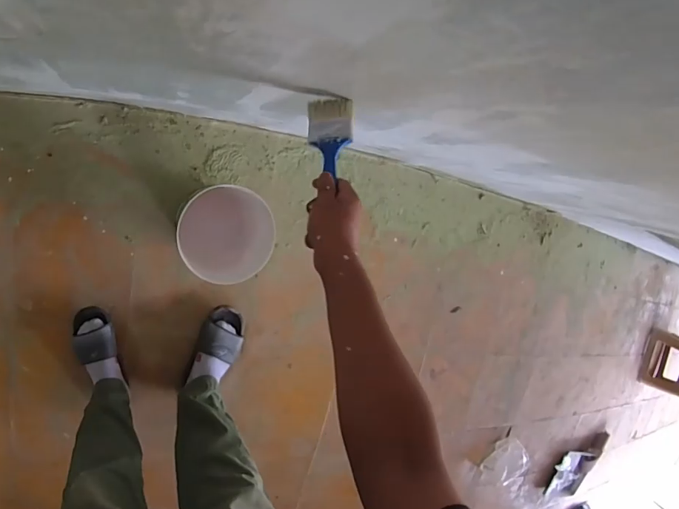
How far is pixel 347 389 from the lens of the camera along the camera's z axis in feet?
1.418

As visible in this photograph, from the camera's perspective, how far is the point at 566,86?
0.346m

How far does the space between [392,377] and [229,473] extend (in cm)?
51.7

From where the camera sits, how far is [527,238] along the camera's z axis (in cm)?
152.6

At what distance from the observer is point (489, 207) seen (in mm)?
1430

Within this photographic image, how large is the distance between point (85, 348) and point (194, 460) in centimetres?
39.3

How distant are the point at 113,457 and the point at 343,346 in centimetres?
55.5

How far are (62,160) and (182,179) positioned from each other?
0.955 ft

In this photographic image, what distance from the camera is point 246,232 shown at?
1.032 metres

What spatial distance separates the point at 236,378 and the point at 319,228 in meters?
0.836

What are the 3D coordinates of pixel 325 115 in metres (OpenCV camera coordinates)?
(-0.013, -0.188, 0.601)

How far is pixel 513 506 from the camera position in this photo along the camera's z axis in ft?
6.832

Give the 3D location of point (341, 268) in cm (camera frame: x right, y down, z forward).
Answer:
(0.3, 1.5, 47.8)

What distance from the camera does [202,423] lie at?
894 millimetres

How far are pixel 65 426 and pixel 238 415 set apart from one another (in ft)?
1.640

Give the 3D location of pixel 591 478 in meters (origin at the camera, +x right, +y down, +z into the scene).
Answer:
(1.815, 1.412, 2.460)

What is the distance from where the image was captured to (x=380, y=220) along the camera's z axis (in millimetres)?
1274

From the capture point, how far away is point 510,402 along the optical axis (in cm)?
169.2
